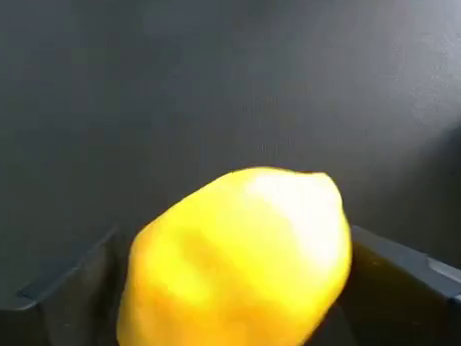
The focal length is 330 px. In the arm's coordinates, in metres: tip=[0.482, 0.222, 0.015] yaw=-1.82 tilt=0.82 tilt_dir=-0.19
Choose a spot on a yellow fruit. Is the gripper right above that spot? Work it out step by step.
Yellow fruit: pixel (238, 263)
Going straight down, the gripper lands at: (230, 237)
Gap right in the picture ≈ 0.002 m
Gap up in the picture ≈ -0.014 m
Picture right, in the arm's axes = (cos(yaw), sin(yaw)) = (cos(-1.82), sin(-1.82)) = (-0.247, -0.969)
Picture up, in the arm's axes = (-sin(yaw), cos(yaw)) = (0.969, -0.247)
Move = gap right · picture right + gap up · picture up = 0.002 · (-0.247, -0.969) + (-0.014) · (0.969, -0.247) = (-0.014, 0.002) m
New position = tip + move = (0.482, 0.222) + (-0.014, 0.002) = (0.468, 0.224) m
Distance to move = √((-0.014)² + 0.002²) = 0.014 m
Lined up (within 0.02 m)? 0.014 < 0.02, so yes
